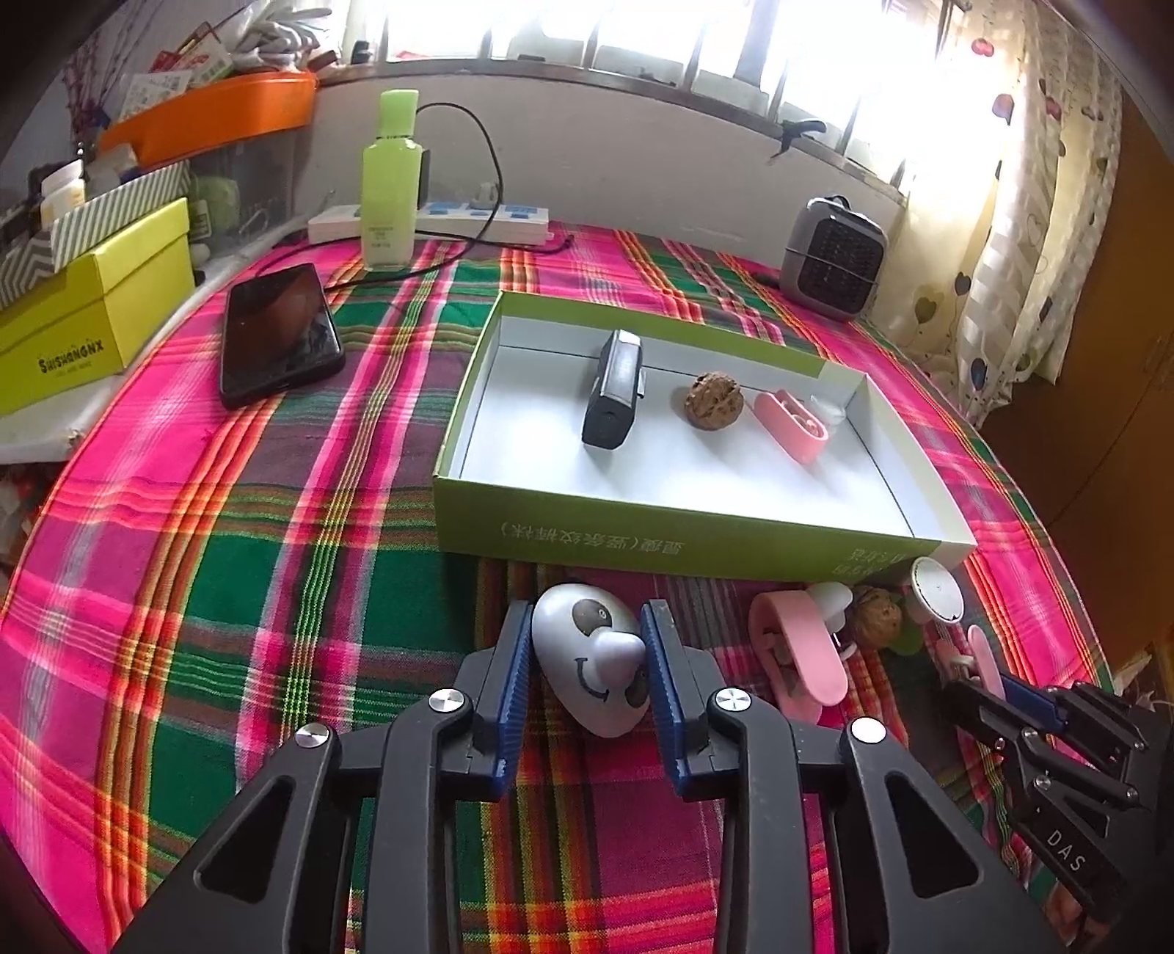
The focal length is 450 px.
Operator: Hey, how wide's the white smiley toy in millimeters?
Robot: 25mm
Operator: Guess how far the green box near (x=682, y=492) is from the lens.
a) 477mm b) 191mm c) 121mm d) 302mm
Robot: b
